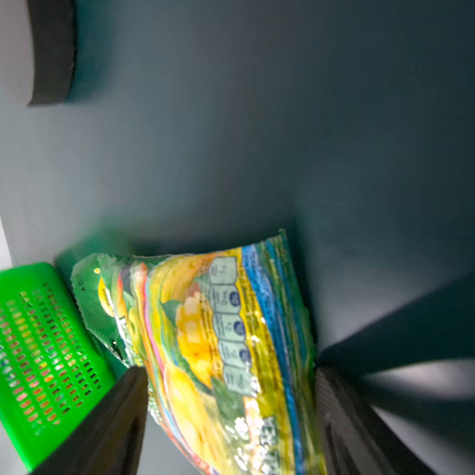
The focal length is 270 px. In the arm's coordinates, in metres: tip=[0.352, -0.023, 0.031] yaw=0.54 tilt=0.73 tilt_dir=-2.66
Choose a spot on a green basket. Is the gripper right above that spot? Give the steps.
Green basket: at (45, 375)
Going straight down, the gripper lands at: (233, 388)
Gap right in the picture ≈ -0.235 m
Gap up in the picture ≈ -0.163 m (as if seen from straight overhead; perspective puts the point's pixel above the landing spot)
Picture right, in the arm's axes = (cos(yaw), sin(yaw)) = (cos(0.54), sin(0.54)) = (0.858, 0.514)
Picture up, in the arm's axes = (-sin(yaw), cos(yaw)) = (-0.514, 0.858)
Move = gap right × picture right + gap up × picture up = -0.235 × (0.858, 0.514) + (-0.163) × (-0.514, 0.858) = (-0.118, -0.261) m
Goal = tip + move = (0.352, -0.023) + (-0.118, -0.261) = (0.234, -0.284) m
Length of the move = √((-0.118)² + (-0.261)²) = 0.286 m
Lined up (within 0.02 m)? 0.286 ≥ 0.02, so no
